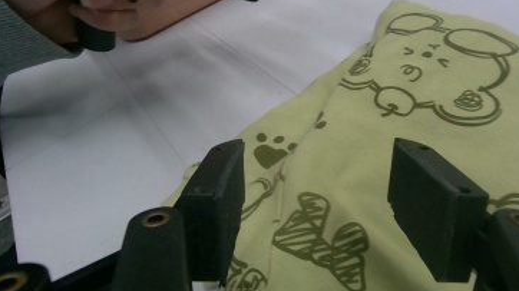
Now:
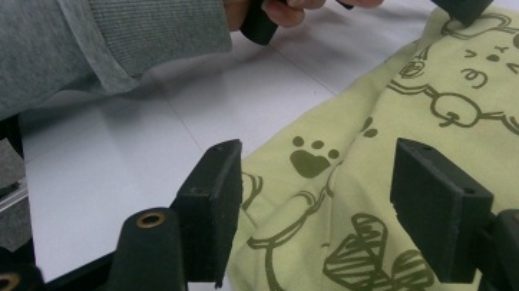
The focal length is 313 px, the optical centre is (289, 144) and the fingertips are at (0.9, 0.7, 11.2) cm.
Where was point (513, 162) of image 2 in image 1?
[440, 144]
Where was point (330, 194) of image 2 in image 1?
[282, 178]
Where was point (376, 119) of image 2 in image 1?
[326, 113]
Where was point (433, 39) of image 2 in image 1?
[379, 39]
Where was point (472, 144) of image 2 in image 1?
[407, 130]
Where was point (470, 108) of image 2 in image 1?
[407, 99]
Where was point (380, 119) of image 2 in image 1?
[330, 113]
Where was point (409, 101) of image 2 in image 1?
[356, 95]
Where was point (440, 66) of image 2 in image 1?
[383, 63]
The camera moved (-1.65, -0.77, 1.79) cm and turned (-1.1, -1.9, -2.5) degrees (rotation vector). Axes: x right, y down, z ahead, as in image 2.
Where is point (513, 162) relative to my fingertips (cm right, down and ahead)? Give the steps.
Same point in image 1: (440, 144)
Lens distortion: small
Without the rotation = (440, 144) rotated by (1.1, 1.9, 2.5) degrees = (453, 145)
Parallax in x = 453 − 513 = -60 px
Pixels from centre = 453 − 289 = 164 px
Depth = (focal length × move right − pixels from centre × move ahead) / parallax = (313 × (-1.65) − 164 × 1.79) / (-60) = (-516.45 − 293.56) / (-60) = -810.01 / (-60) = 13.5 cm
Right of the camera = (x − centre x) × depth / focal length = (513 − 289) × 13.5 / 313 = 9.7 cm
Down from the camera = (y − centre y) × depth / focal length = (162 − 144) × 13.5 / 313 = 0.8 cm
Offset = (right, down, depth) − fingertips = (9.7, 0.8, 13.5) − (0.9, 0.7, 11.2) = (8.8, 0.1, 2.3) cm
Is that point where the fingertips would close? no
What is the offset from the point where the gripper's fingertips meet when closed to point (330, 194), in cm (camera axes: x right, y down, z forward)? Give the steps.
Same point in image 1: (282, 178)
Lens distortion: small
Without the rotation = (282, 178) rotated by (1.1, 1.9, 2.5) degrees = (291, 172)
Parallax in x = 291 − 330 = -39 px
Pixels from centre = 291 − 289 = 2 px
Depth = (focal length × move right − pixels from centre × move ahead) / parallax = (313 × (-1.65) − 2 × 1.79) / (-39) = (-516.45 − 3.58) / (-39) = -520.03 / (-39) = 13.3 cm
Right of the camera = (x − centre x) × depth / focal length = (330 − 289) × 13.3 / 313 = 1.7 cm
Down from the camera = (y − centre y) × depth / focal length = (194 − 144) × 13.3 / 313 = 2.1 cm
Offset = (right, down, depth) − fingertips = (1.7, 2.1, 13.3) − (0.9, 0.7, 11.2) = (0.8, 1.4, 2.1) cm
Is that point where the fingertips would close? no
